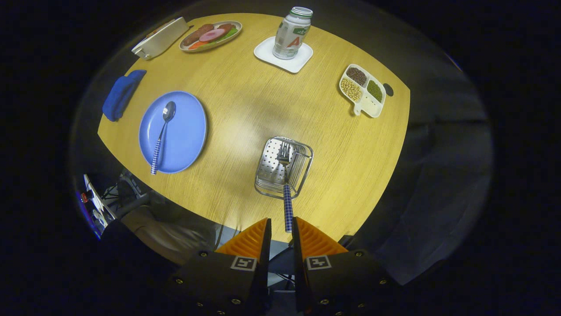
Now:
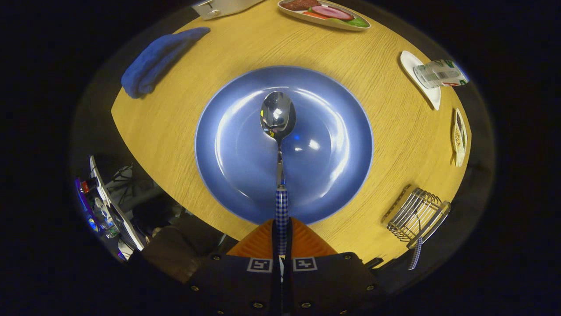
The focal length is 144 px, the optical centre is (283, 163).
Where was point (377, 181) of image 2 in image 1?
[229, 140]
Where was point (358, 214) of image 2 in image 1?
[225, 166]
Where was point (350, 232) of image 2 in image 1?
[228, 183]
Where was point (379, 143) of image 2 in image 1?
[222, 115]
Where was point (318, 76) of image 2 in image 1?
[180, 93]
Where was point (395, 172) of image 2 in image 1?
[245, 131]
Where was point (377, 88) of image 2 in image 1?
[221, 83]
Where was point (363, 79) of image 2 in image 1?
[212, 82]
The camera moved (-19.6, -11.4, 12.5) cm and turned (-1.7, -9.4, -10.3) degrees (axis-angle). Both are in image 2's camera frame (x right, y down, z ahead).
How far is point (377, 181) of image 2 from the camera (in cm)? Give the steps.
Match in image 1: (229, 140)
Lens distortion: too large to triangulate
Depth ≈ 18.2 cm
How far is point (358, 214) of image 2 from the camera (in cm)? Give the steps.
Match in image 1: (225, 166)
Lens distortion: too large to triangulate
Depth ≈ 19.6 cm
